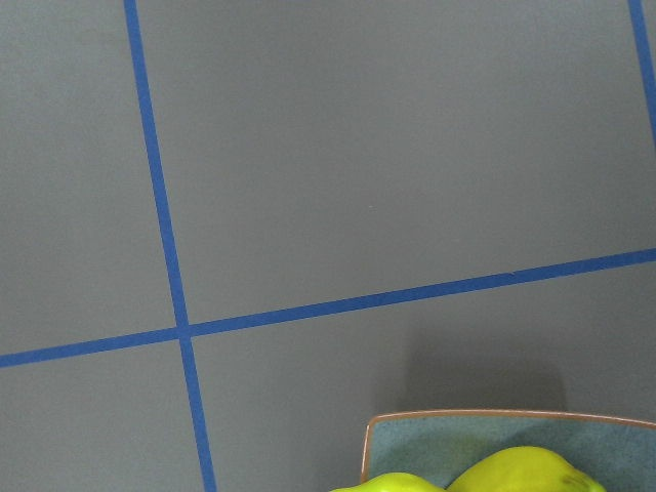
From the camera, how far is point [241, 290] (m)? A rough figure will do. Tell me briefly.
In camera coordinates, point [241, 290] has a depth of 0.39 meters.
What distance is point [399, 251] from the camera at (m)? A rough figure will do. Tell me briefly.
Looking through the camera, point [399, 251] is about 0.39 meters away.
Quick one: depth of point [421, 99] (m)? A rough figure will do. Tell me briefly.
Measured from the camera, point [421, 99] is 0.39 meters away.
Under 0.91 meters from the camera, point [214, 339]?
yes
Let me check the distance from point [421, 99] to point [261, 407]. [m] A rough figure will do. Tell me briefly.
Measured in 3D, the distance from point [421, 99] to point [261, 407] is 0.28 meters.
